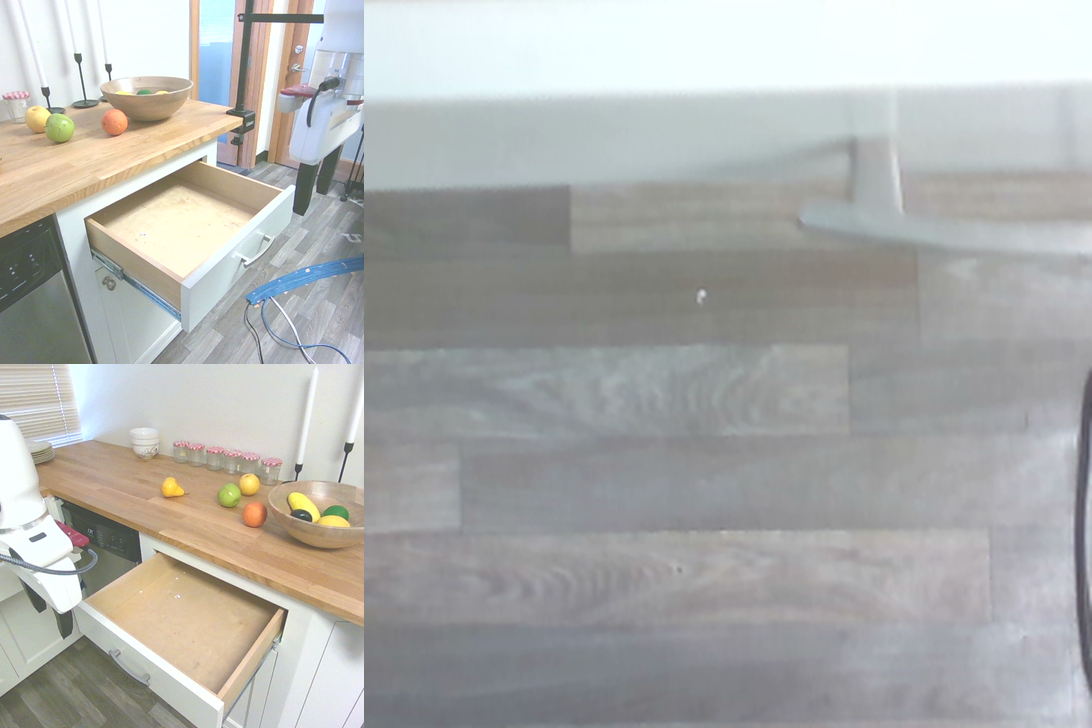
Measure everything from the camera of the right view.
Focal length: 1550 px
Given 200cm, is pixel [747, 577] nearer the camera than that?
yes
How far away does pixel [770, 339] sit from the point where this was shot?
Around 110.5cm.
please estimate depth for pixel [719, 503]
Somewhere near 109.3cm.
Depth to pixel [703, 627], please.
I'd estimate 108.9cm.
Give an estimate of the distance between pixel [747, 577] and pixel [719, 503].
I get 5.4cm.
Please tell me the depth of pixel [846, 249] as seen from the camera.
Roughly 111.2cm from the viewpoint.
